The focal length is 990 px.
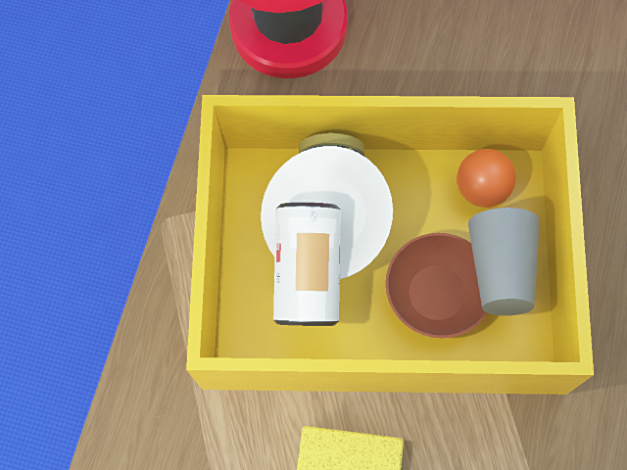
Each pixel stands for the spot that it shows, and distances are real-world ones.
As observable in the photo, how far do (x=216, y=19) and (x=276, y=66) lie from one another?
98.0cm

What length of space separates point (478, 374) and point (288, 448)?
232 millimetres

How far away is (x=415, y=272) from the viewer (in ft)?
3.671

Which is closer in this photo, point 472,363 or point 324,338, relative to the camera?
point 472,363

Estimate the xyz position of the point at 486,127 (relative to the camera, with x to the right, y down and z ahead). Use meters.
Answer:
(0.194, -0.120, 1.109)

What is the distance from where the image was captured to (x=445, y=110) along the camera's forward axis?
1067 mm

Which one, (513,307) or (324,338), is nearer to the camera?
(513,307)

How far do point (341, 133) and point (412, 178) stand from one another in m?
0.115

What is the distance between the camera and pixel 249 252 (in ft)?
3.730

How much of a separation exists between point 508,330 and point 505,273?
11.0 cm

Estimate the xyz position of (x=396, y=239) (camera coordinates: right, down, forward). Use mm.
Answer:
(95, 5, 1137)

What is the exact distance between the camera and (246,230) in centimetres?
114.5

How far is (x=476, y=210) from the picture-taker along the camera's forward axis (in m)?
1.146

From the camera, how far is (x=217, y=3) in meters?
2.121

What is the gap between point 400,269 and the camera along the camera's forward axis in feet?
3.625

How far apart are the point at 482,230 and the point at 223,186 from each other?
313mm

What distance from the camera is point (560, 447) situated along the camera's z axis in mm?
1063

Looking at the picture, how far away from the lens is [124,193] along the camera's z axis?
1.990 metres

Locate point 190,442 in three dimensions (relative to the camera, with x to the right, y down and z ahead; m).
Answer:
(-0.134, 0.225, 1.074)

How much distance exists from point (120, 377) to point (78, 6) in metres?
1.250
